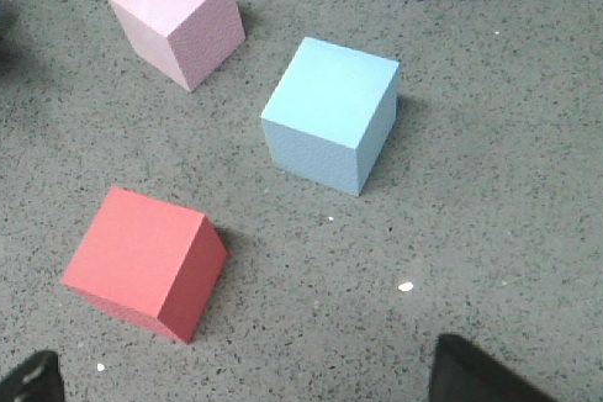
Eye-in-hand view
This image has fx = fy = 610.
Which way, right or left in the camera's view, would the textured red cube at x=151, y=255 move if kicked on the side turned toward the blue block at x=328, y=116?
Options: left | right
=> left
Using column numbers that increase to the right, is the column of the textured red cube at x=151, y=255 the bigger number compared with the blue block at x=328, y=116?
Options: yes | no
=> no
